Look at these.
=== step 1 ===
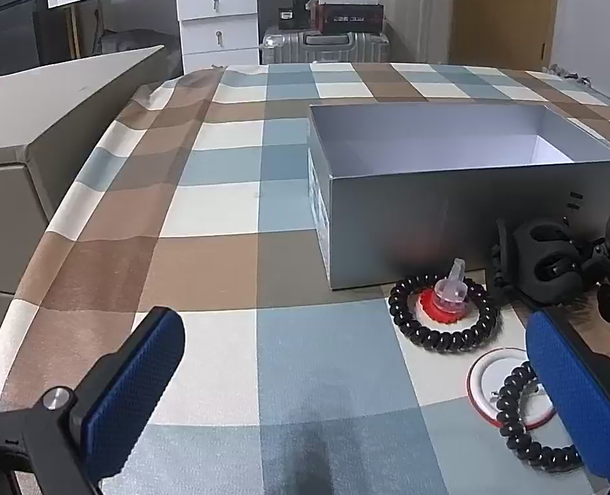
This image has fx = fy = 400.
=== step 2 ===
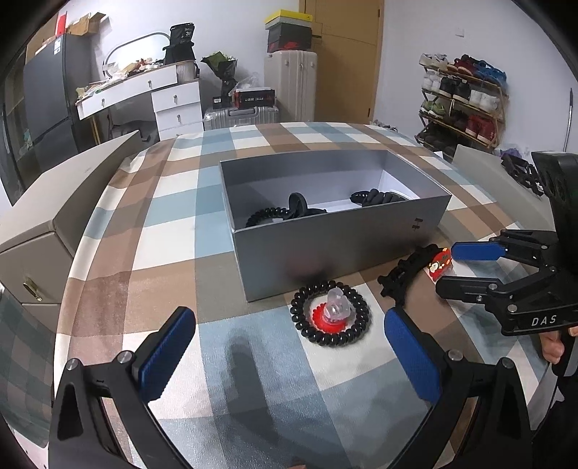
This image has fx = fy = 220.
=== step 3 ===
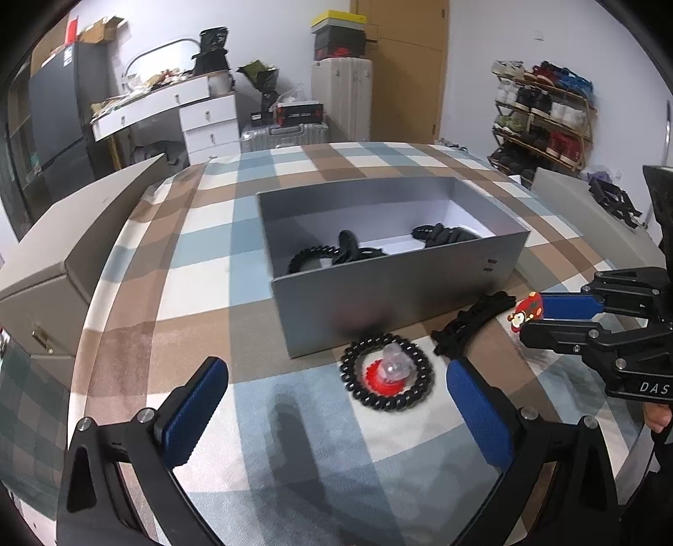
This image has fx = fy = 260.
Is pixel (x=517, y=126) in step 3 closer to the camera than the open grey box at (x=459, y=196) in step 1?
No
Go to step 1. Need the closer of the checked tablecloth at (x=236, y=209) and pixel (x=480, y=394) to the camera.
pixel (x=480, y=394)
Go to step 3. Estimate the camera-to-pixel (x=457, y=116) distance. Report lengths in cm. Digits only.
172.8
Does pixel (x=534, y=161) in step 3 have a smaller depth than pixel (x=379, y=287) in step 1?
No
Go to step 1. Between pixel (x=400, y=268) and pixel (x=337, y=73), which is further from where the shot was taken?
pixel (x=337, y=73)
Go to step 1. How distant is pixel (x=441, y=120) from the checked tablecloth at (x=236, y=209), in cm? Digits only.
15.2
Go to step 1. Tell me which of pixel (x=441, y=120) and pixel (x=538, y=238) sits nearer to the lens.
pixel (x=538, y=238)
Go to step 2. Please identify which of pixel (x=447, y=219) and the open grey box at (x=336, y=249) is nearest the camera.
open grey box at (x=336, y=249)
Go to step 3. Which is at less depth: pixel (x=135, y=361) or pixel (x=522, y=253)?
pixel (x=135, y=361)
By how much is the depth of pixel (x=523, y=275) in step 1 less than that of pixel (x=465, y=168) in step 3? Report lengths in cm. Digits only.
27.6
